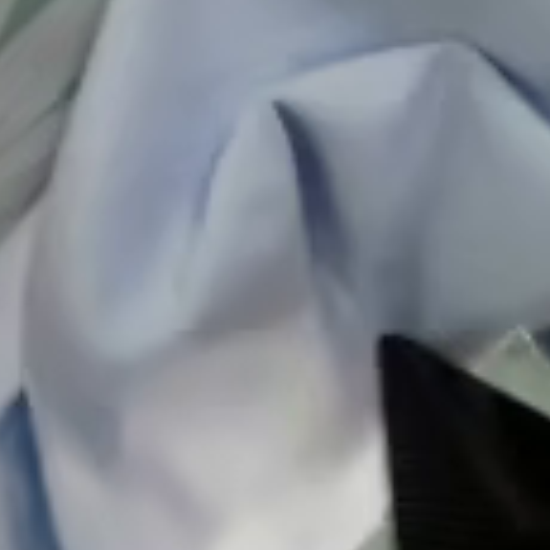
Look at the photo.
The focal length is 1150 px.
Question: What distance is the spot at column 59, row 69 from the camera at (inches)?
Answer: Close to 7.1 in.

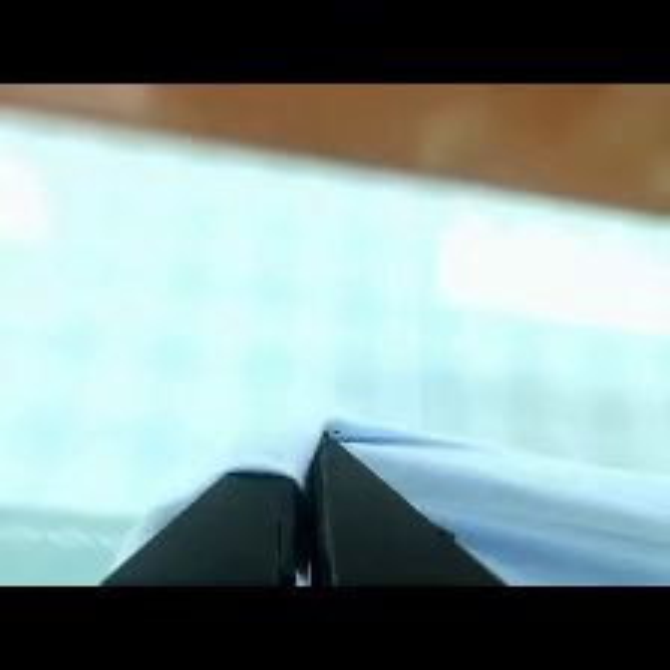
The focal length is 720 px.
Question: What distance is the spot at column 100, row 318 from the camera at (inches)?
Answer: Close to 14.5 in.

